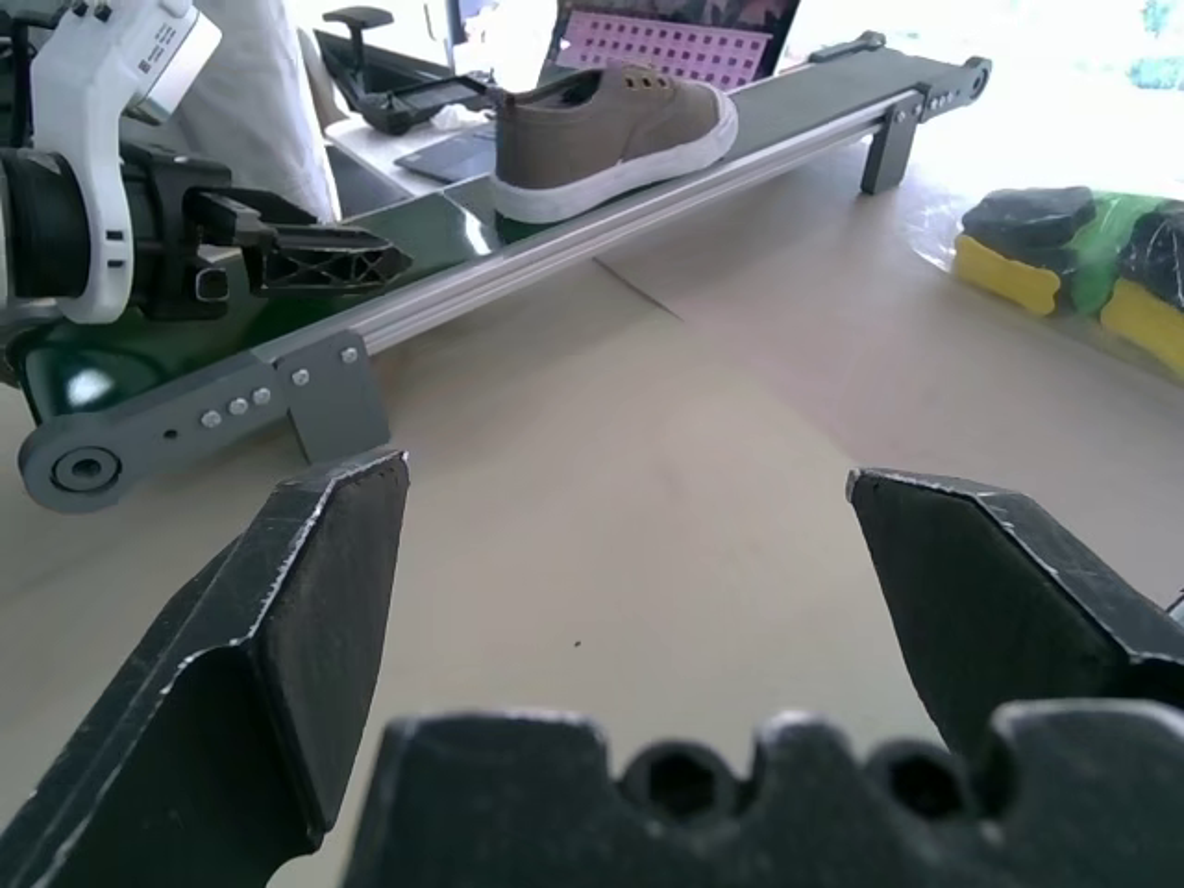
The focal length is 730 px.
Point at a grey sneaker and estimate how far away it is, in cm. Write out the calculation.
Location: (594, 137)
Opposite edges: (586, 70), (627, 191)
Size in pixels = √((627 - 586)² + (191 - 70)²) = 128 px
True size ≈ 6.4 cm
Distance from the camera = focal length × true size / size in pixels = 730 × 6.4 / 128 = 36.5 cm
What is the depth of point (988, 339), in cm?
42.1
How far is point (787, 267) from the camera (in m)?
0.493
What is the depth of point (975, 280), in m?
0.455
